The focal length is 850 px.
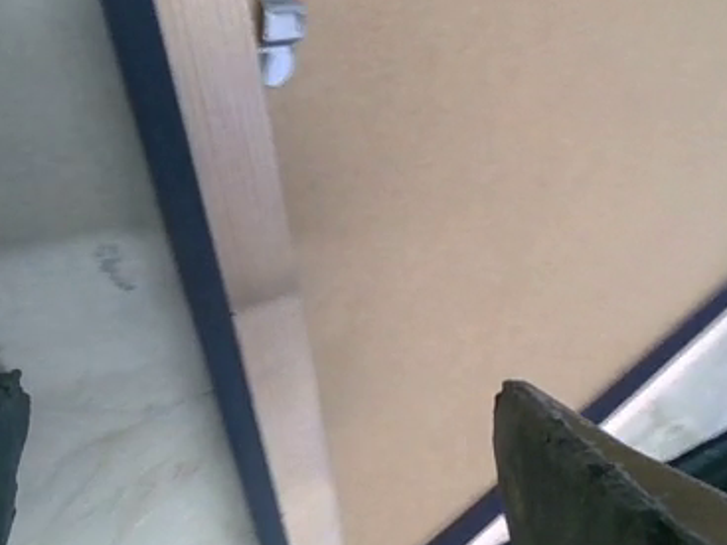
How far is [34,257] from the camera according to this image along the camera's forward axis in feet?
0.449

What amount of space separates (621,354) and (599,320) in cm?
3.8

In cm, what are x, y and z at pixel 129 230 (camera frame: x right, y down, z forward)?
(-4.2, -0.8, 14.7)

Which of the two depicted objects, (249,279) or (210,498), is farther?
(210,498)

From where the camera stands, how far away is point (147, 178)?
0.476ft

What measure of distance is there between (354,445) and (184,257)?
3.65 inches

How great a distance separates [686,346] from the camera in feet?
1.191

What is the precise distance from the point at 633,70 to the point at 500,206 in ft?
0.188

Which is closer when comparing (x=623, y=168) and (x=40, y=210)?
(x=40, y=210)

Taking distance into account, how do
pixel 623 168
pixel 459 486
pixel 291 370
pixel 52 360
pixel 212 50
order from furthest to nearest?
pixel 459 486
pixel 623 168
pixel 291 370
pixel 52 360
pixel 212 50

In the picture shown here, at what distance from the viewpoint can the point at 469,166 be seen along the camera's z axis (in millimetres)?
207

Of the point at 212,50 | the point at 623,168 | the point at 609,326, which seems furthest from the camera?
the point at 609,326

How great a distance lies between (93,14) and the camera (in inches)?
4.90

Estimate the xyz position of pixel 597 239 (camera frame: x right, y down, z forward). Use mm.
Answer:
(73, -10, 274)

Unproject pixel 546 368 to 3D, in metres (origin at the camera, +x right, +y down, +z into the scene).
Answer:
(0.061, 0.032, 0.292)

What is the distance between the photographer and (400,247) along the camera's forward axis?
20.2 cm

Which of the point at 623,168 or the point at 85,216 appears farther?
the point at 623,168

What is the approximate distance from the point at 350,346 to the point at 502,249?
0.056m

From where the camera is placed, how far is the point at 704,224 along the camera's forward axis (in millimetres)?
331

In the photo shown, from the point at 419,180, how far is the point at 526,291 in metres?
0.074

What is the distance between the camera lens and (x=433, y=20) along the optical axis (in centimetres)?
17.4

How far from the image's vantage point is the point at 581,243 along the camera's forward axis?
26.8cm

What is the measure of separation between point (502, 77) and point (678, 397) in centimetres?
26.2
